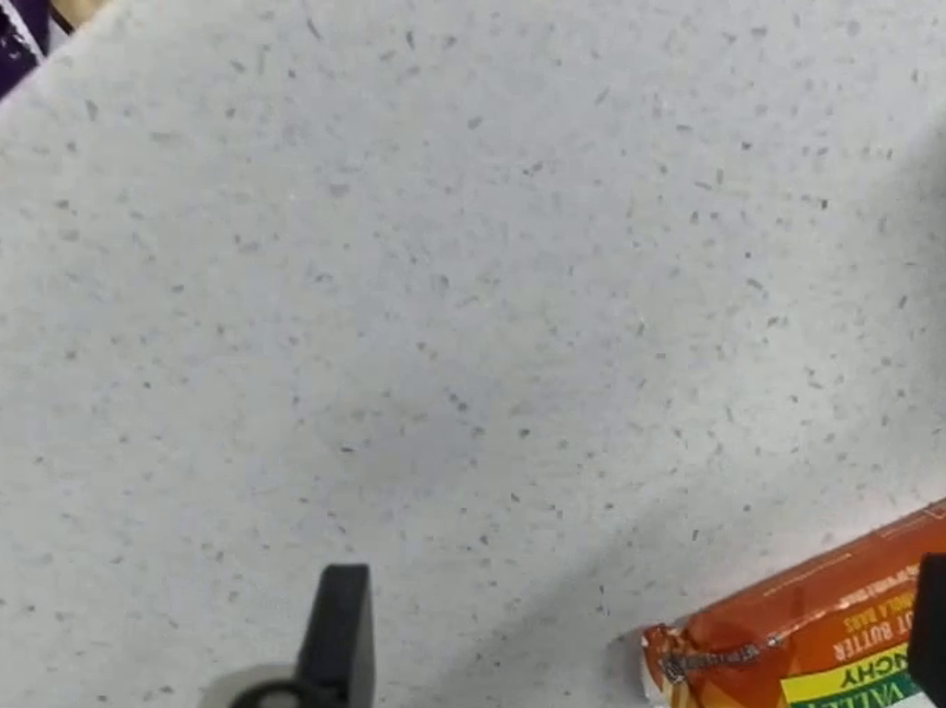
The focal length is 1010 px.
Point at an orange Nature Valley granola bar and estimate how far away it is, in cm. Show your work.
Position in the image: (838, 616)
Opposite edges: (845, 544), (902, 698)
Span in pixels = √((902 − 845)² + (698 − 544)²) = 164 px
Actual span ≈ 4.5 cm
Distance = focal length × actual span / span in pixels = 1010 × 4.5 / 164 = 27.7 cm
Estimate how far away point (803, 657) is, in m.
0.263
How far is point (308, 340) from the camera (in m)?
0.226
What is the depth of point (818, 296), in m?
0.245
